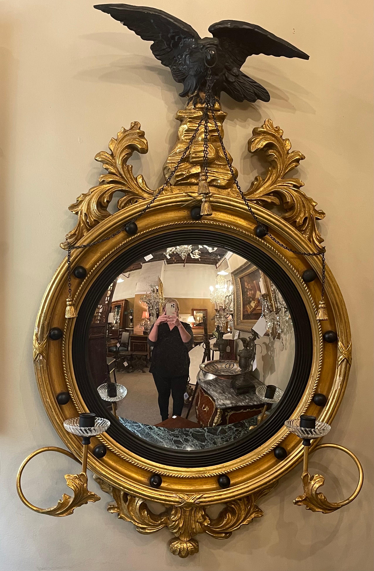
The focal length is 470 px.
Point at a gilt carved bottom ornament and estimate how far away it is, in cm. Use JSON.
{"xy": [184, 517], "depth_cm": 99.2}
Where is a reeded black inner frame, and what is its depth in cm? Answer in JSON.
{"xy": [253, 434], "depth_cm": 101.7}
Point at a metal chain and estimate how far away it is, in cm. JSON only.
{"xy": [254, 216], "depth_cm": 100.8}
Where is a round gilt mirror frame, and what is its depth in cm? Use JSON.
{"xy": [225, 223], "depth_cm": 100.6}
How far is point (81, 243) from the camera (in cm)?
96.9
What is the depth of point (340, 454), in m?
1.091
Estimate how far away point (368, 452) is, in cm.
109.8
